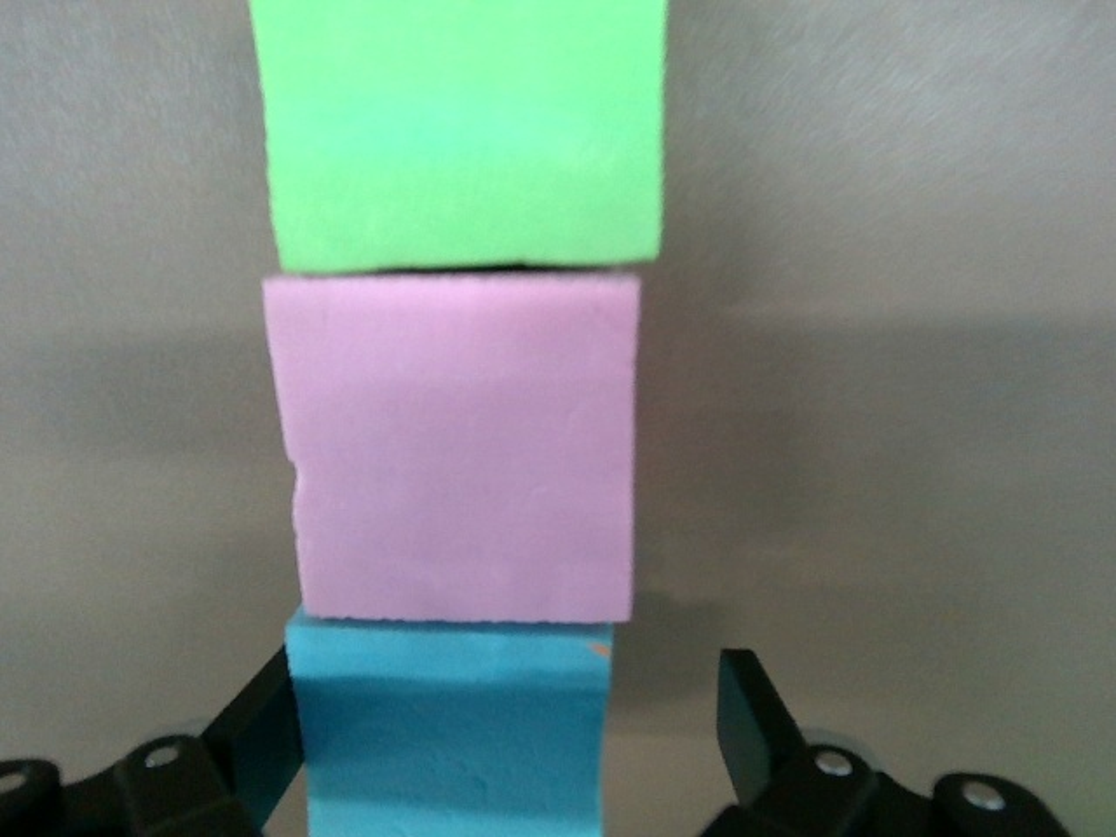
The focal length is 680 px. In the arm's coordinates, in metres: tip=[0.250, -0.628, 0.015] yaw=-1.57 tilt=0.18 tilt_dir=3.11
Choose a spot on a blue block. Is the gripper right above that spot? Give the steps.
Blue block: pixel (447, 731)
Spot straight below the gripper: (521, 681)
Error right in the picture ~ -0.012 m
Error up in the picture ~ 0.013 m (measured in the arm's xy plane; from this camera angle, the point appears below the landing spot)
Picture right, in the arm's axes = (cos(yaw), sin(yaw)) = (cos(-1.57), sin(-1.57)) = (0.001, -1.000)
Picture up, in the arm's axes = (-sin(yaw), cos(yaw)) = (1.000, 0.001)
Move = error right * picture right + error up * picture up = -0.012 * (0.001, -1.000) + 0.013 * (1.000, 0.001) = (0.013, 0.012) m
New position = tip + move = (0.250, -0.628) + (0.013, 0.012) = (0.263, -0.616) m
Distance to move = sqrt(0.013**2 + 0.012**2) = 0.018 m
Lined up (within 0.02 m)? 0.018 < 0.02, so yes
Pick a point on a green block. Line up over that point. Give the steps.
Green block: pixel (447, 131)
Spot straight below the gripper: (521, 681)
Error right in the picture ~ -0.005 m
Error up in the picture ~ 0.119 m
Picture right, in the arm's axes = (cos(yaw), sin(yaw)) = (cos(-1.57), sin(-1.57)) = (0.001, -1.000)
Picture up, in the arm's axes = (-sin(yaw), cos(yaw)) = (1.000, 0.001)
Move = error right * picture right + error up * picture up = -0.005 * (0.001, -1.000) + 0.119 * (1.000, 0.001) = (0.119, 0.005) m
New position = tip + move = (0.250, -0.628) + (0.119, 0.005) = (0.369, -0.623) m
Distance to move = sqrt(0.119**2 + 0.005**2) = 0.119 m
Lined up before moving (within 0.02 m)? 0.119 >= 0.02, so no
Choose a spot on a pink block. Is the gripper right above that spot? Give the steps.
Pink block: pixel (455, 408)
Spot straight below the gripper: (521, 681)
Error right in the picture ~ -0.006 m
Error up in the picture ~ 0.077 m
Picture right, in the arm's axes = (cos(yaw), sin(yaw)) = (cos(-1.57), sin(-1.57)) = (0.001, -1.000)
Picture up, in the arm's axes = (-sin(yaw), cos(yaw)) = (1.000, 0.001)
Move = error right * picture right + error up * picture up = -0.006 * (0.001, -1.000) + 0.077 * (1.000, 0.001) = (0.077, 0.006) m
New position = tip + move = (0.250, -0.628) + (0.077, 0.006) = (0.327, -0.622) m
Distance to move = sqrt(0.077**2 + 0.006**2) = 0.077 m
Lined up (within 0.02 m)? 0.077 >= 0.02, so no
